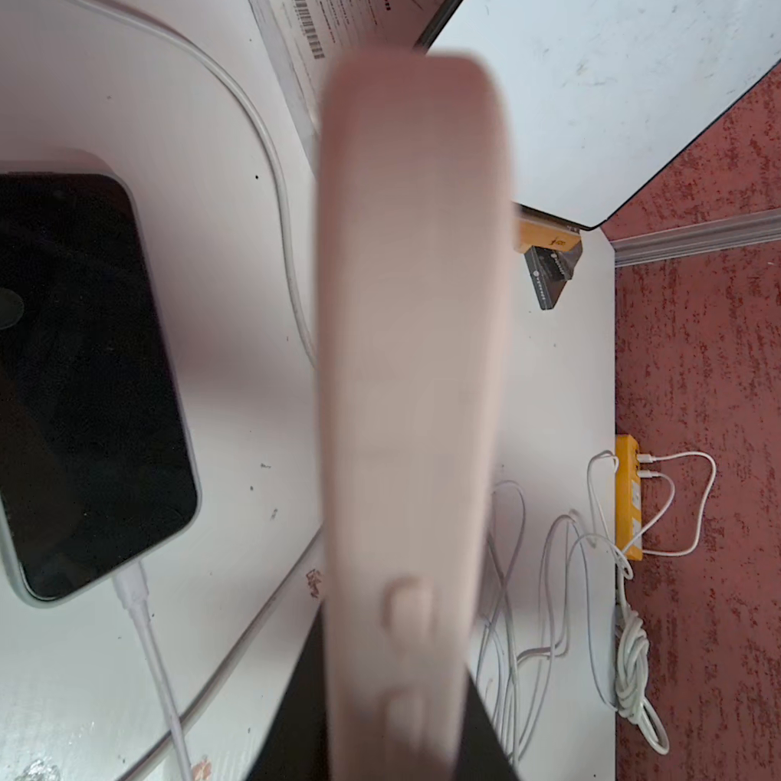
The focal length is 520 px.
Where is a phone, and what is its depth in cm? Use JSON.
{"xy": [65, 380], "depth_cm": 19.7}
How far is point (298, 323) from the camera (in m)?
0.30
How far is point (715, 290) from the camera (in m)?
0.80
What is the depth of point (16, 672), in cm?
18.4
